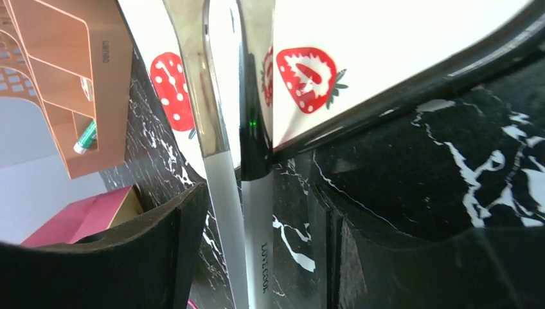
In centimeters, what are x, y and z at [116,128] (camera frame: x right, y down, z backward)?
(-23.6, -4.4, -41.7)

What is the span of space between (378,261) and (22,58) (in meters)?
0.599

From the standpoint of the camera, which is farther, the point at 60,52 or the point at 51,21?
the point at 60,52

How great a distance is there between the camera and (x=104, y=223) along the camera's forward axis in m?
0.383

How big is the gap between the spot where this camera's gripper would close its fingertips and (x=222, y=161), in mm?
25

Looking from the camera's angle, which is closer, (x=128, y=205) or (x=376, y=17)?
(x=376, y=17)

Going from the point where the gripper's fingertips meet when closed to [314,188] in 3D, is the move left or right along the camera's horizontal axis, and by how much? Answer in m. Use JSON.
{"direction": "right", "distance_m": 0.028}

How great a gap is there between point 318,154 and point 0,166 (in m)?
1.021

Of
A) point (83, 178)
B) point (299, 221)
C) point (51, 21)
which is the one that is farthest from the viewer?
point (83, 178)

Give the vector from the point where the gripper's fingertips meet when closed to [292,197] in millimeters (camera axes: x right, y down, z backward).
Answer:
(21, 8, -26)

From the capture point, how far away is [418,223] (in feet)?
0.383

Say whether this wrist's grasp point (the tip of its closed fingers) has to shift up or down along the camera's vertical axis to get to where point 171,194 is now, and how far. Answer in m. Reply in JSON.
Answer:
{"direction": "down", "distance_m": 0.032}

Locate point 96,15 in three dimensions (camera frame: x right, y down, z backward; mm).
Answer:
(-170, -137, -265)

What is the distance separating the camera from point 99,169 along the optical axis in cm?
49.9

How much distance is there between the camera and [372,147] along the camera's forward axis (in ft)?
0.401

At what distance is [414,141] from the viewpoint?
0.108 metres

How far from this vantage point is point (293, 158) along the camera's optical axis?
163mm

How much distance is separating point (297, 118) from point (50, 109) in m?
0.422

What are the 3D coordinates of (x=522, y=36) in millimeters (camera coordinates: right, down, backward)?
(60, -29, -66)

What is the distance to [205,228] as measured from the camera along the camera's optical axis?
0.308 meters

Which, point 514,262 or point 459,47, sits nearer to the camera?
point 514,262

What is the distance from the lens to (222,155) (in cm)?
15.4

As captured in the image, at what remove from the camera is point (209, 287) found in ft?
1.202

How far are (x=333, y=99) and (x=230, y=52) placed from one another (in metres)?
0.080

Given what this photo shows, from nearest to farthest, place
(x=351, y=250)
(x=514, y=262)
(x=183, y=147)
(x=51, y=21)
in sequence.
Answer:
(x=514, y=262), (x=351, y=250), (x=183, y=147), (x=51, y=21)

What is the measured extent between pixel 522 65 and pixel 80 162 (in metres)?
0.531

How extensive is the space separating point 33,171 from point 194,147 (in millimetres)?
863
